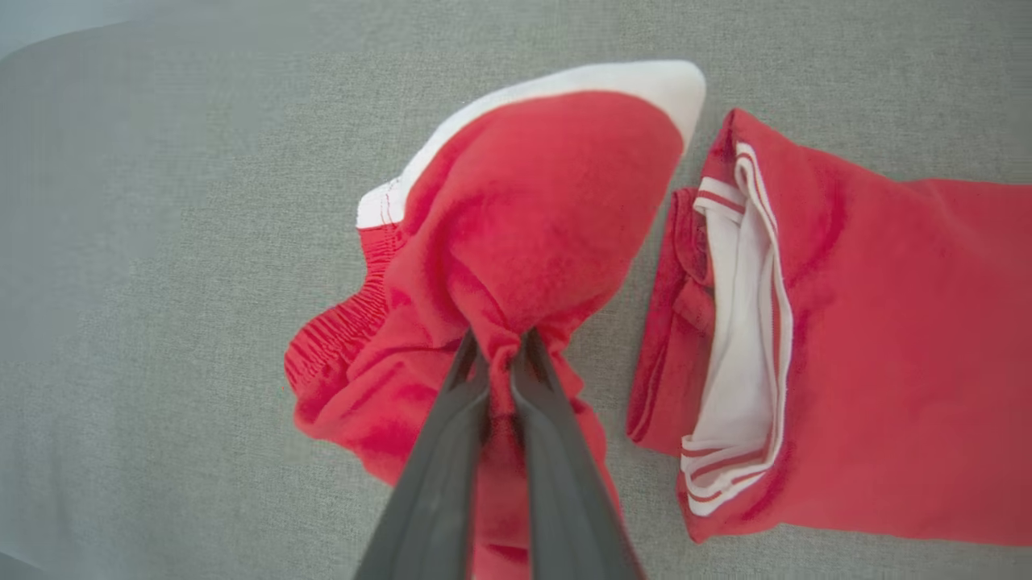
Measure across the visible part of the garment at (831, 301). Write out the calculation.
Physical span ≈ 16.4 cm
Edges: (829, 527), (833, 155)
Span in pixels = sqrt((833 - 829)^2 + (527 - 155)^2) = 372 px
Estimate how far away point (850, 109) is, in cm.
19.9
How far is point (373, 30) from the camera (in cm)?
25.7
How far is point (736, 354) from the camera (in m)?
0.165
